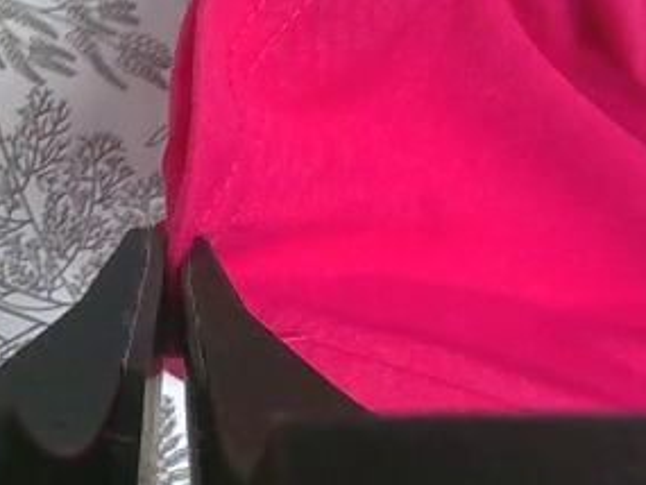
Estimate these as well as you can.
What's the distance from my viewpoint to point (384, 118)?
[a] 11.7 cm
[b] 19.6 cm
b
Which one is closer to the lens, point (343, 243) or point (329, 397), in this image?
[a] point (343, 243)
[b] point (329, 397)
b
What depth would a depth sensor at the camera report for point (112, 327)?
[a] 20.7 cm
[b] 9.9 cm
[c] 14.3 cm
b
Let me know whether point (506, 14) is farther from the camera than 9.8 cm.
[a] Yes
[b] No
a
Point (506, 14) and point (384, 118): distance?
[a] 2.1 cm
[b] 1.4 cm
[c] 3.4 cm
c
Which object lies further away from the lens, point (157, 71) or point (610, 447)?
[a] point (610, 447)
[b] point (157, 71)
b
How far is it from point (329, 397) over to point (112, 327)?
[a] 1.6 cm
[b] 2.9 cm
b
Judging from the image, how far is point (157, 71) from point (610, 447)?
[a] 17.6 cm
[b] 8.2 cm
[c] 38.1 cm
a
